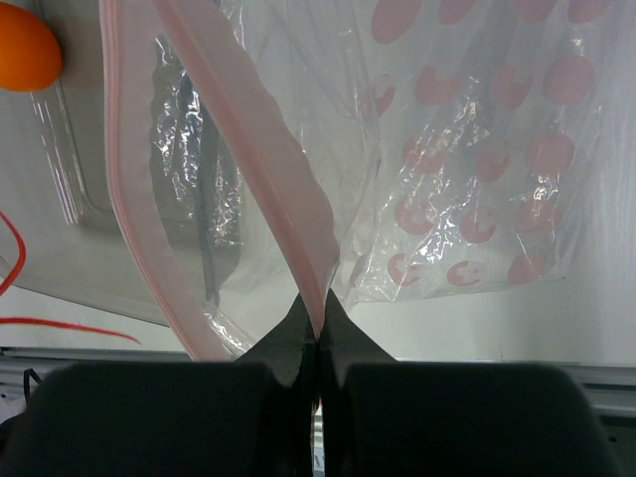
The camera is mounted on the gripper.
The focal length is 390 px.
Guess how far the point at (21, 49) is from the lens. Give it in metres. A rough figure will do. 0.35
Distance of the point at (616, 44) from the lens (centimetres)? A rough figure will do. 24
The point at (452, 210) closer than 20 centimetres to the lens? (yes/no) No.
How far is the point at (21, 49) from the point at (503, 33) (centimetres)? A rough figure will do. 40
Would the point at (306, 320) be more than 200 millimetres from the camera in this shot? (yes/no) No.
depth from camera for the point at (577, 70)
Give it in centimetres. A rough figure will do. 25
